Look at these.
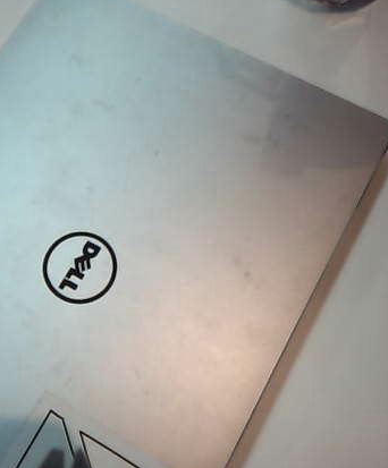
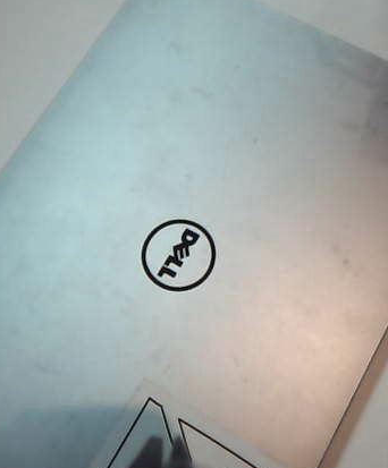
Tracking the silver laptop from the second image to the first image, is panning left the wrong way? no
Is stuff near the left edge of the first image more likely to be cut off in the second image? no
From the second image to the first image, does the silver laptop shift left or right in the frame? left
